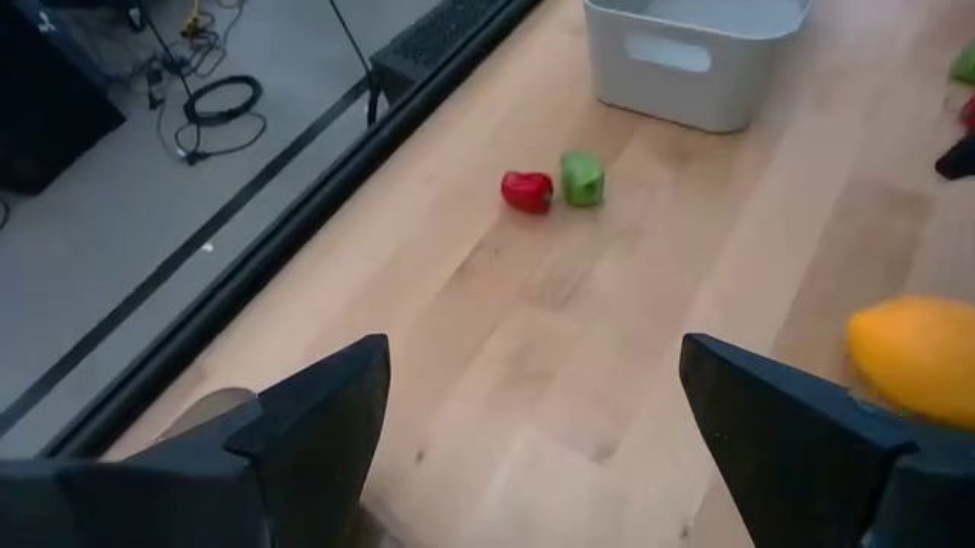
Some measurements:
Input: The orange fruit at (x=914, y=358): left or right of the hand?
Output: Right
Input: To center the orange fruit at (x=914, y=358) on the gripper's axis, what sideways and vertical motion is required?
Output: Right 7.0 inches, down 2.1 inches
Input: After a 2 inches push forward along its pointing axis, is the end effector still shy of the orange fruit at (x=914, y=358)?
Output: Yes
